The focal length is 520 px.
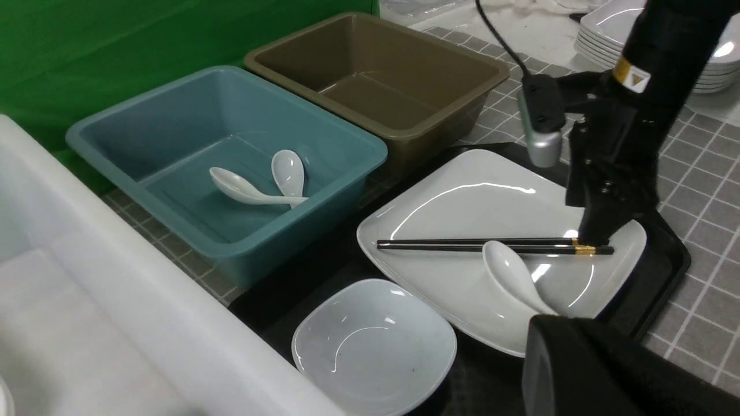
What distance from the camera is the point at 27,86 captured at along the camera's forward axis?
538 millimetres

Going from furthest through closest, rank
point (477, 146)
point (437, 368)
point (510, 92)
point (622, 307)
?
1. point (510, 92)
2. point (477, 146)
3. point (622, 307)
4. point (437, 368)

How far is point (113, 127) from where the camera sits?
59.8 centimetres

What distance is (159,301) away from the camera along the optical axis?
13.88 inches

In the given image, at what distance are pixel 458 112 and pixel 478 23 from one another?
0.436 m

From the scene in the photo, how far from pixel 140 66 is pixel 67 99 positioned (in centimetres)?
8.8

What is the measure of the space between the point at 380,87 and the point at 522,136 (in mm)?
231

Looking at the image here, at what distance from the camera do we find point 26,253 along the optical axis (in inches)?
21.72

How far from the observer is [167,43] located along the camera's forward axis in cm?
62.7

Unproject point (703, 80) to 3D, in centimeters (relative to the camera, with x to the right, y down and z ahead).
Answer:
(46.8, -18.9, 74.0)

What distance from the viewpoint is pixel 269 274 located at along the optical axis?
525mm

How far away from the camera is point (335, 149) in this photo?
602 millimetres

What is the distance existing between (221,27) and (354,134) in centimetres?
25.2

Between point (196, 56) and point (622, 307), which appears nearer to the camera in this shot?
point (622, 307)

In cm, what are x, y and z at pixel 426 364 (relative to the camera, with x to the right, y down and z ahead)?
(4.6, 12.8, 44.5)

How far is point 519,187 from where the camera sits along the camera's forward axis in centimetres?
61.7

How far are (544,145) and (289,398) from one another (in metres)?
0.256

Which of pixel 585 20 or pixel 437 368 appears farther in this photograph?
pixel 585 20

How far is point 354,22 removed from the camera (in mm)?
794

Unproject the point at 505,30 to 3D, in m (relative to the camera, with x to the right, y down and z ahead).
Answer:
(0.239, -0.330, 0.937)

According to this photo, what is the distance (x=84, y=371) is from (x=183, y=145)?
0.313 metres

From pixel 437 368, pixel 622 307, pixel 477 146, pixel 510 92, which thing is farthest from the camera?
pixel 510 92

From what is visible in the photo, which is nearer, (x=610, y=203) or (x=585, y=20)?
(x=610, y=203)
